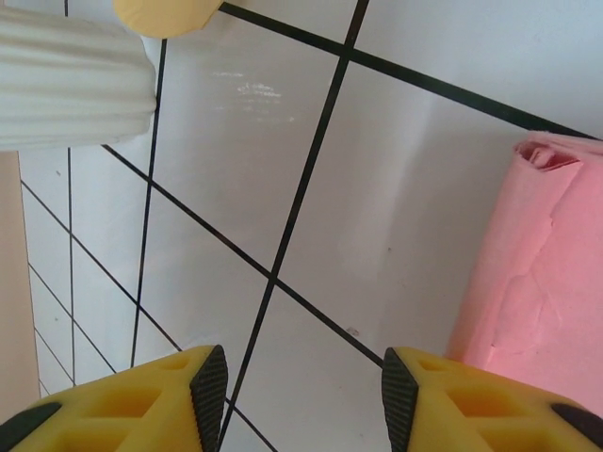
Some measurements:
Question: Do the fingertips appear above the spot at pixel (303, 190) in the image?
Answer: no

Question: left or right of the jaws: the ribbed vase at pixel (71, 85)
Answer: left

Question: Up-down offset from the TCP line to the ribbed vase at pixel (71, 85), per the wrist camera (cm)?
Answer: 5.7 cm up

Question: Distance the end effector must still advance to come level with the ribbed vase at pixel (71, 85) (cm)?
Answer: roughly 10.0 cm

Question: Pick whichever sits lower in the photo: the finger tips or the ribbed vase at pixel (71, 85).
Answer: the finger tips

